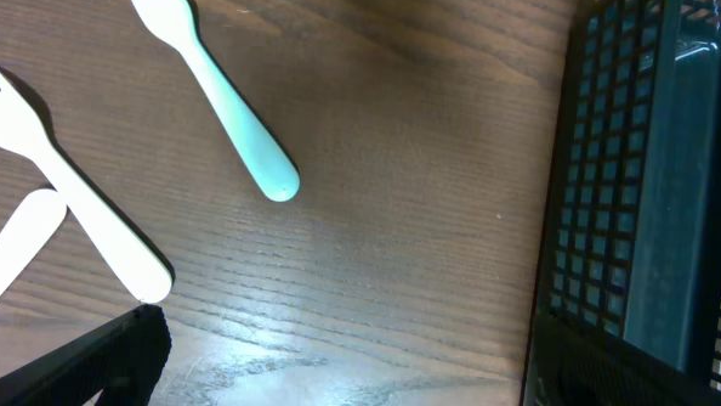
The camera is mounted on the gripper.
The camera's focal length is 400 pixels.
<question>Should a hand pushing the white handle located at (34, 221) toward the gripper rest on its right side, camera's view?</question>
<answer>no</answer>
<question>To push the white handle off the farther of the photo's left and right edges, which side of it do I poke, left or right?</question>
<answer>left</answer>
